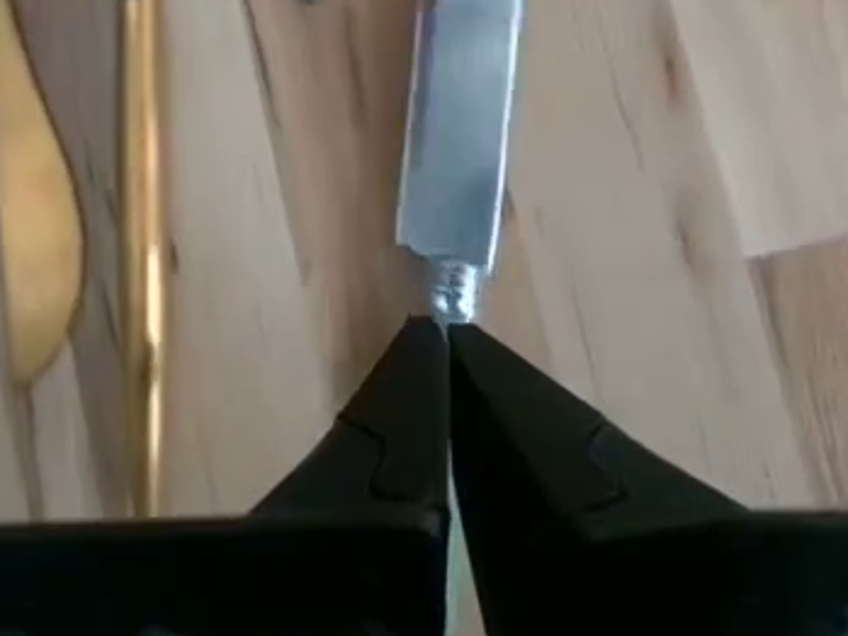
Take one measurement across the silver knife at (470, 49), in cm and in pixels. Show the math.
Actual size ≈ 1.9 cm
Endpoints: (416, 43), (515, 54)
Size in pixels = √((515 - 416)² + (54 - 43)²) = 100 px
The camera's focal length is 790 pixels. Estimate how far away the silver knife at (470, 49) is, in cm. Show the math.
Depth = focal length × actual size / size in pixels = 790 × 1.9 / 100 = 15.0 cm
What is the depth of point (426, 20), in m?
0.154
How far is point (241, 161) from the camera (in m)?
0.152
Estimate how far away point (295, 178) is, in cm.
15.2
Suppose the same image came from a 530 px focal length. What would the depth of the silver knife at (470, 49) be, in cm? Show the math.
Depth = focal length × actual size / size in pixels = 530 × 1.9 / 100 = 10.1 cm
